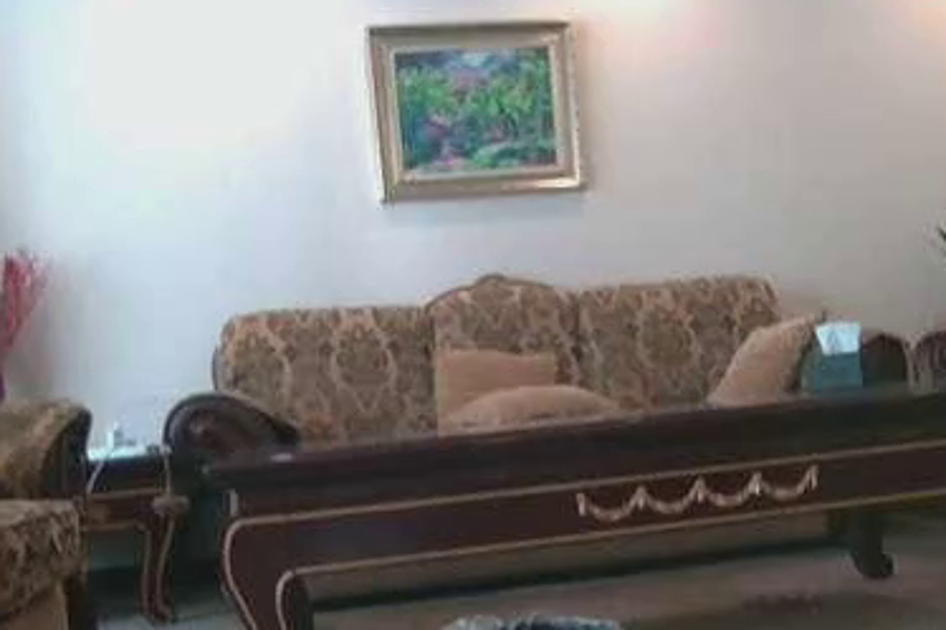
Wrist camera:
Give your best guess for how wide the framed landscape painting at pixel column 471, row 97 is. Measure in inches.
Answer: approximately 30.6 inches
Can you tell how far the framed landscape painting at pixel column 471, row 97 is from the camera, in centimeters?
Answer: approximately 382.4 centimeters
